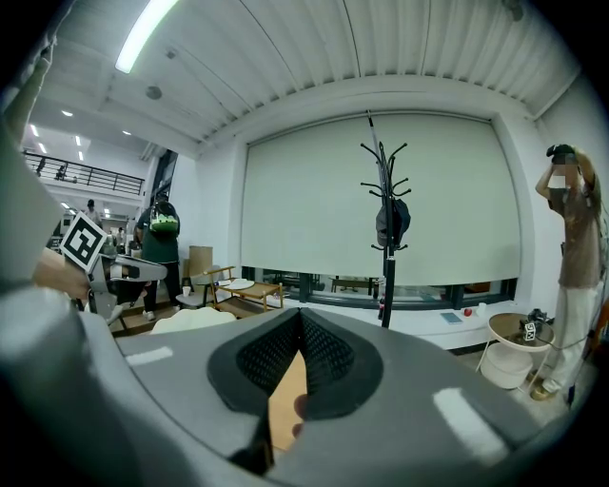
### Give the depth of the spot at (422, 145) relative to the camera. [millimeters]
1107 millimeters, roughly.

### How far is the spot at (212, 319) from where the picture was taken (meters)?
Looks like 1.012 meters.

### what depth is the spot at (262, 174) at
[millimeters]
The depth is 1840 millimeters.

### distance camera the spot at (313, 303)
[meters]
Looks like 1.546 meters.

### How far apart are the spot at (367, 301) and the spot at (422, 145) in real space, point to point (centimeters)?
~178.0 centimeters

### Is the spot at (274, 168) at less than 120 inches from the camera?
yes

